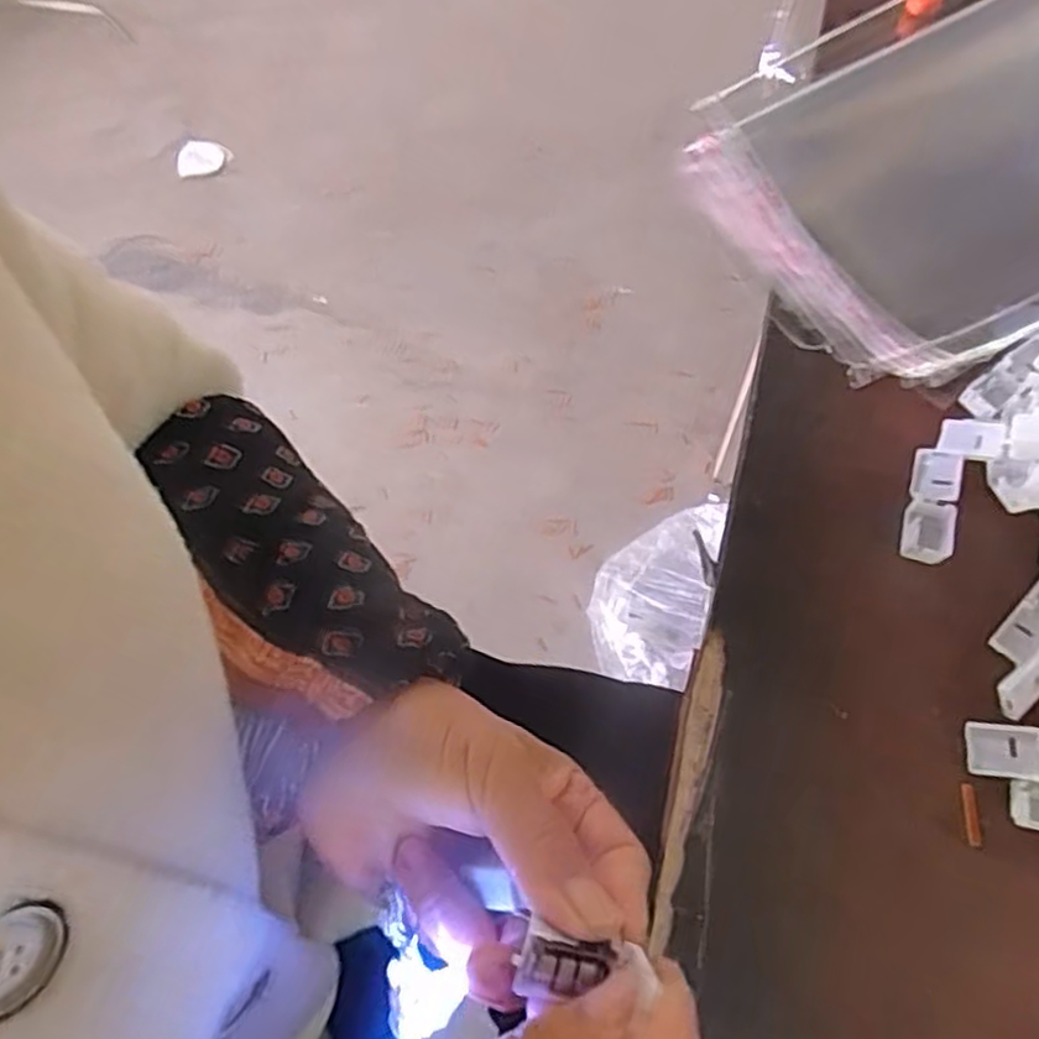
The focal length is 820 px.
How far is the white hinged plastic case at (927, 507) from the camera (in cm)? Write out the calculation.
Edges: (939, 449), (924, 565)
True size ~ 5.2 cm
Size in pixels = sqrt((939 - 924)**2 + (565 - 449)**2) = 117 px
Depth = focal length * true size / size in pixels = 820 * 5.2 / 117 = 36.4 cm
